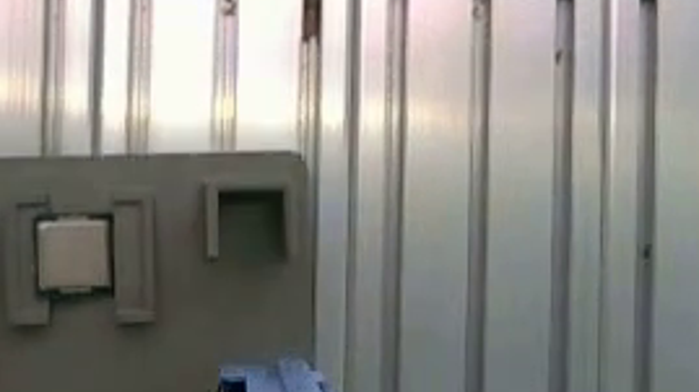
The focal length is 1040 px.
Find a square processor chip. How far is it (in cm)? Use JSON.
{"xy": [74, 255], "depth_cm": 46.0}
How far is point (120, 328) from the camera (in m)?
0.468
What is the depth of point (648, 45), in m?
0.493
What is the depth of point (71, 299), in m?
0.468
